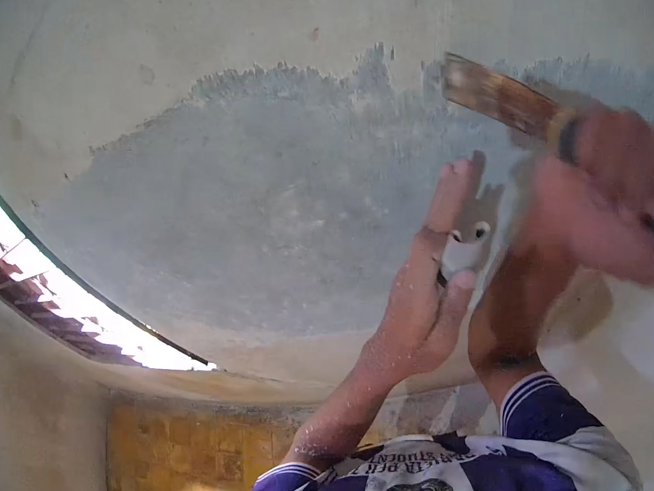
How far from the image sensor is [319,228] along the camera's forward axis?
12.46 inches

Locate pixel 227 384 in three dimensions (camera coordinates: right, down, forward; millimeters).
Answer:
(-348, 467, 894)

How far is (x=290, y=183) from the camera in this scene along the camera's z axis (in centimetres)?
26.7

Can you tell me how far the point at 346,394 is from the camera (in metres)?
0.291

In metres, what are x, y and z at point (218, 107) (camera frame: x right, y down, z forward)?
(-0.085, -0.103, 0.199)

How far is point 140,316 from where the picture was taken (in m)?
0.491

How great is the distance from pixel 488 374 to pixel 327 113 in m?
0.333

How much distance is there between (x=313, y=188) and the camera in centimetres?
27.4

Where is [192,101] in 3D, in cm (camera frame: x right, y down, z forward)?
(-10.6, -10.8, 19.1)

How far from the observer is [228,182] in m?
0.262

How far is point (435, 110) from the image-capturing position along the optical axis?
20.4 cm

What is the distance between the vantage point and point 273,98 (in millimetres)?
197

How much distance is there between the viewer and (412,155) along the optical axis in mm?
242
